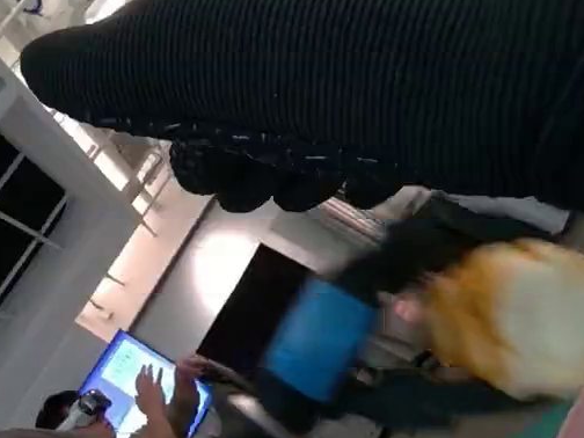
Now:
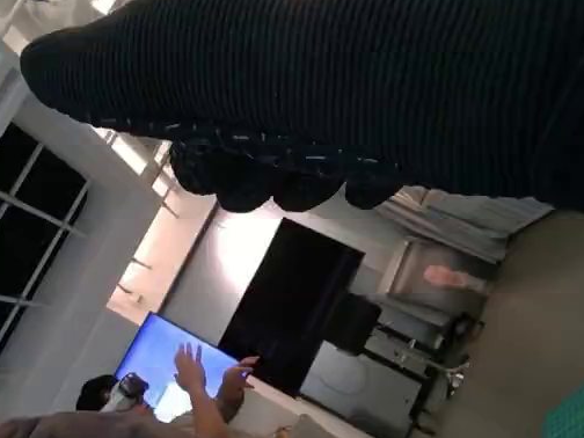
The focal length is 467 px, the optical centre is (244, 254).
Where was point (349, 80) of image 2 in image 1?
on the gripper
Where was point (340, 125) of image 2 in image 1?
on the gripper
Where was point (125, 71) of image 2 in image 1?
on the gripper
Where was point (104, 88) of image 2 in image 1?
on the gripper
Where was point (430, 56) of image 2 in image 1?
on the gripper
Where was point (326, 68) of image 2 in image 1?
on the gripper
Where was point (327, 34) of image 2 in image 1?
on the gripper
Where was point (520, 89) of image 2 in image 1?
on the gripper
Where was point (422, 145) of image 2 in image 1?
on the gripper
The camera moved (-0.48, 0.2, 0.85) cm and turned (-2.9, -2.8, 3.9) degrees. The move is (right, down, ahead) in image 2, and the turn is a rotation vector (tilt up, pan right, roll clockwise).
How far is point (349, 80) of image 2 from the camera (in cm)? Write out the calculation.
Match in image 1: it moves with the camera, so can't triangulate
Estimated depth ≈ 6.5 cm
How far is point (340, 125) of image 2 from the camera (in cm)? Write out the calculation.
Match in image 1: it moves with the camera, so can't triangulate
Estimated depth ≈ 6.8 cm
